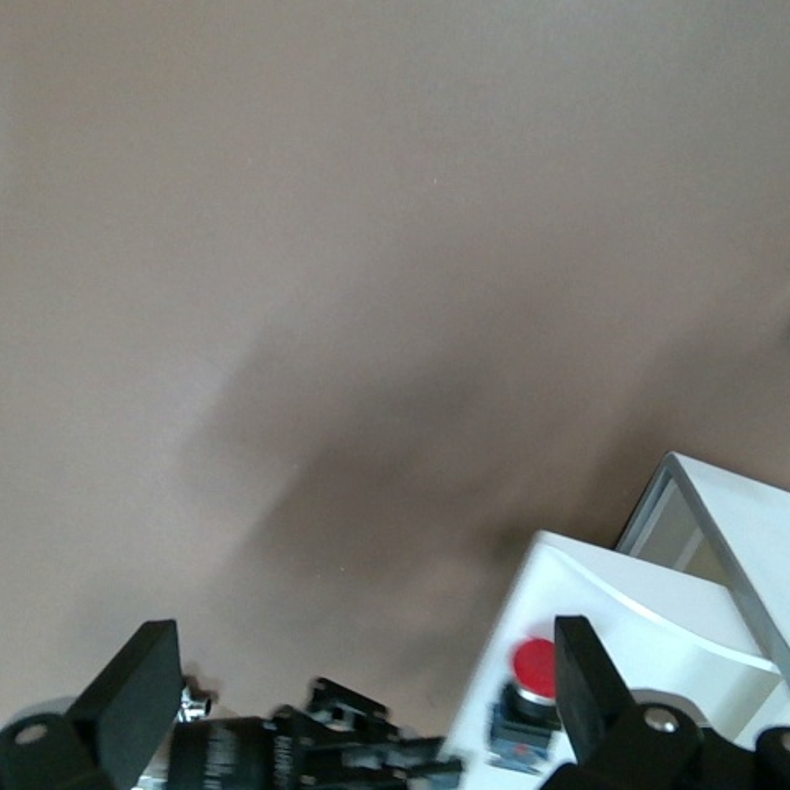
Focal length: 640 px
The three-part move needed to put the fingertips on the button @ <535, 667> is nine centimetres to the right, twelve centimetres down and nineteen centimetres forward.
